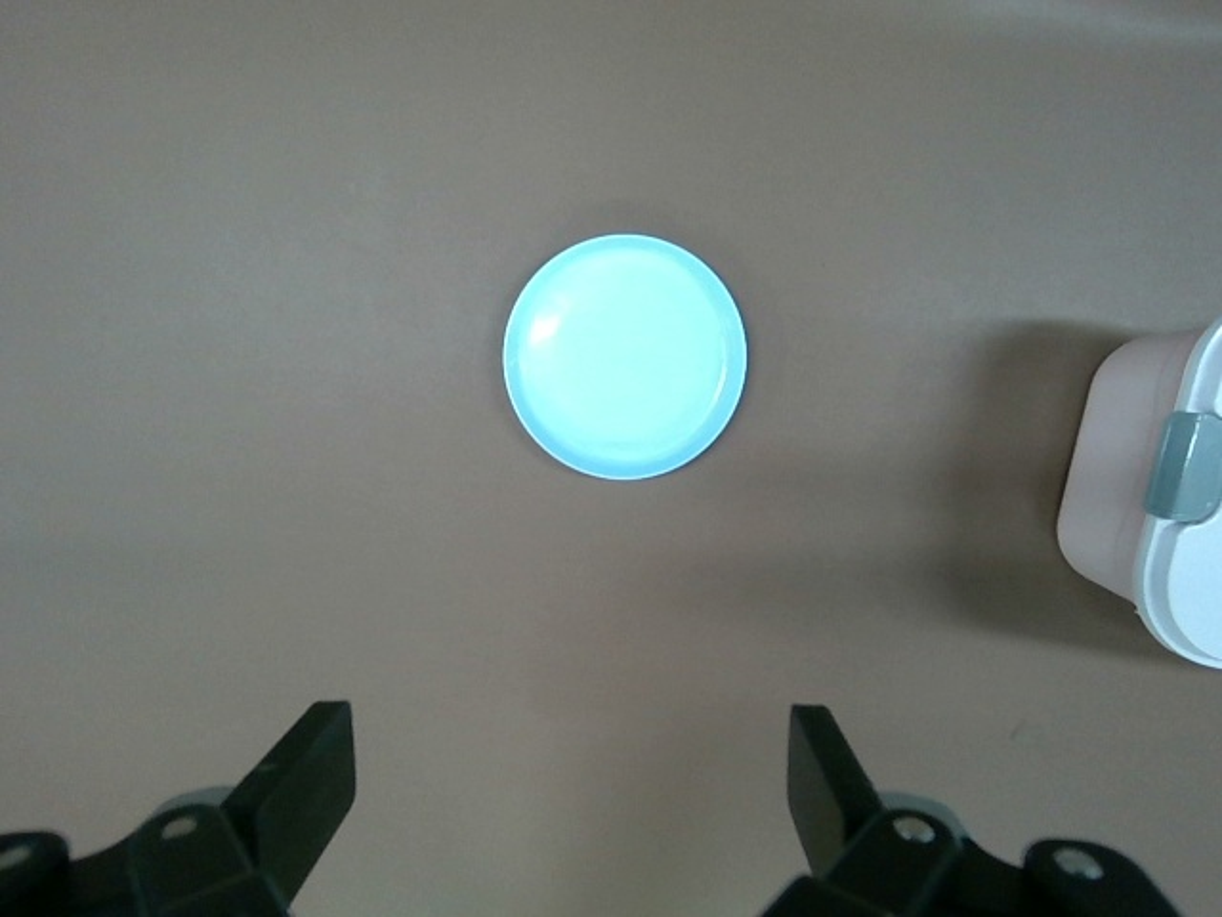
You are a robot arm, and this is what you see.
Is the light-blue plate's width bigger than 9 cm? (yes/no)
yes
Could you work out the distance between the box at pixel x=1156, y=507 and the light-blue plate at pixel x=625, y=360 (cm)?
36.4 cm
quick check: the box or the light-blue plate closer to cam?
the box
